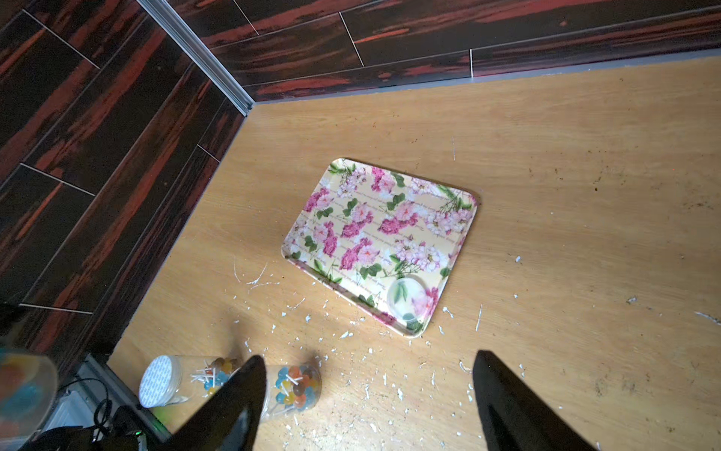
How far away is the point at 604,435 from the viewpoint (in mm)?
238

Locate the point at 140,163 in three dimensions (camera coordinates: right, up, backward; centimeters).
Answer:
(-55.2, 13.7, -61.7)

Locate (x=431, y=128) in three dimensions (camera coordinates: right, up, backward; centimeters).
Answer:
(12.4, 16.5, -47.0)

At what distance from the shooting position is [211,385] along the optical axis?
37.1cm

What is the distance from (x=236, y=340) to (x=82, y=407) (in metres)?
0.392

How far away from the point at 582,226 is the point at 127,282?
3.039ft

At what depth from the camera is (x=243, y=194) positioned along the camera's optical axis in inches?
24.03

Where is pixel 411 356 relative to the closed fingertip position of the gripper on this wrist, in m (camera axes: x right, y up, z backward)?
(0.059, -0.111, -0.233)

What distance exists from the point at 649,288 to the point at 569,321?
0.271ft

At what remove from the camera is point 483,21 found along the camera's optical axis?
0.411 m

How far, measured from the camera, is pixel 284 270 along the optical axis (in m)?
0.468

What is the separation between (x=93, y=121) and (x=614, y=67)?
97.5cm

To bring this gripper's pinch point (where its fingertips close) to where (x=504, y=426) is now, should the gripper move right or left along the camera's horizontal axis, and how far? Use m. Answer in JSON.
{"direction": "right", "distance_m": 0.043}

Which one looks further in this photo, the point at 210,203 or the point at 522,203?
the point at 210,203

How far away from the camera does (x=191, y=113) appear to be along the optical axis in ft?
2.293

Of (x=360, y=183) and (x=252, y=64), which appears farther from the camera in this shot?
(x=252, y=64)

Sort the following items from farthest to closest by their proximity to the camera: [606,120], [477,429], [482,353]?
[606,120], [477,429], [482,353]

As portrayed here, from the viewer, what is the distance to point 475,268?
34.1cm

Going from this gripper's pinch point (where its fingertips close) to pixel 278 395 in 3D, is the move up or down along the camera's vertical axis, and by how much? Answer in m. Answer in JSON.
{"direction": "down", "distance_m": 0.140}

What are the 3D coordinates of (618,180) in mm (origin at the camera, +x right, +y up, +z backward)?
(320, 51, -318)

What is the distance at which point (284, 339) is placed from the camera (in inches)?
16.12

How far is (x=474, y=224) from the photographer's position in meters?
0.365

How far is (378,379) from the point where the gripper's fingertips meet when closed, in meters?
0.276

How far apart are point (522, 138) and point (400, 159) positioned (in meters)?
0.195

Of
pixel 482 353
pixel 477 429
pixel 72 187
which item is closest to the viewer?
pixel 482 353

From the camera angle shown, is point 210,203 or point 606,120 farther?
point 210,203

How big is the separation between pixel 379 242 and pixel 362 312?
104mm
